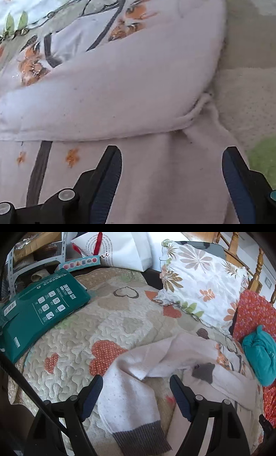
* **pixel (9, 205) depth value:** 7.6 cm.
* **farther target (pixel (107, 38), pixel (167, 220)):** Pixel (107, 38).
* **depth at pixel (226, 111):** 18.9 cm.
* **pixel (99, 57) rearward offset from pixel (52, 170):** 4.9 cm.
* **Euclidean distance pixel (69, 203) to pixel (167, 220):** 10.3 cm.
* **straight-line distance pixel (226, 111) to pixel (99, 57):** 16.7 cm.
